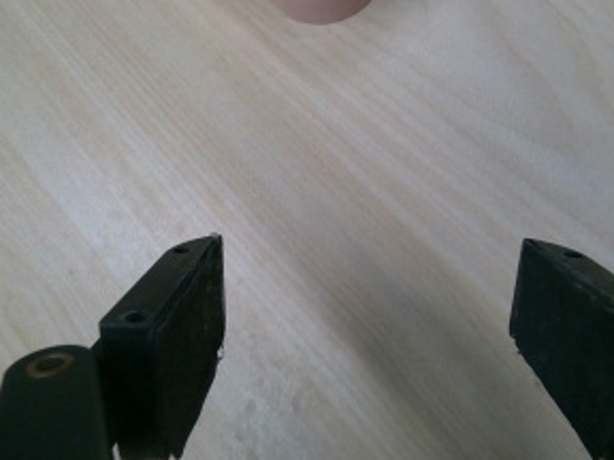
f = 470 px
Depth order question: does the surface at (160, 305) come after the surface at (214, 20) going away from the camera? Write 1 for yes and 0 for no. -> 0
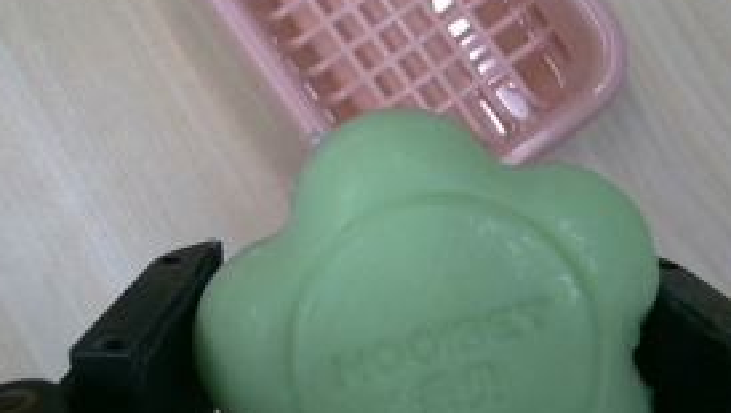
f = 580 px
Depth order question: does the surface at (385, 166) come after the surface at (590, 57) going away from the camera? Write 1 for yes and 0 for no. -> 0
